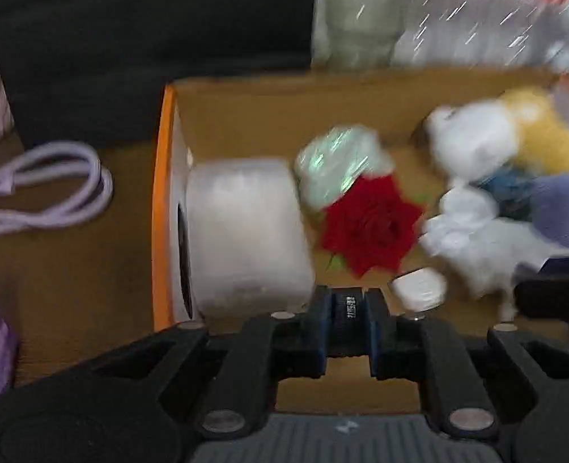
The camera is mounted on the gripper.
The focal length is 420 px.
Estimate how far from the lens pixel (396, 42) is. Roughly 36.4 cm
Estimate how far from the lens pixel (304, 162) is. Roughly 25.9 cm
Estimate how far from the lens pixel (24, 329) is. Roughly 22.1 cm
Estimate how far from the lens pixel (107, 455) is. Roughly 5.5 cm
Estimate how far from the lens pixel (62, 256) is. Roughly 25.6 cm
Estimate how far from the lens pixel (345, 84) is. Roughly 27.4 cm
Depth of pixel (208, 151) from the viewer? Roughly 29.4 cm
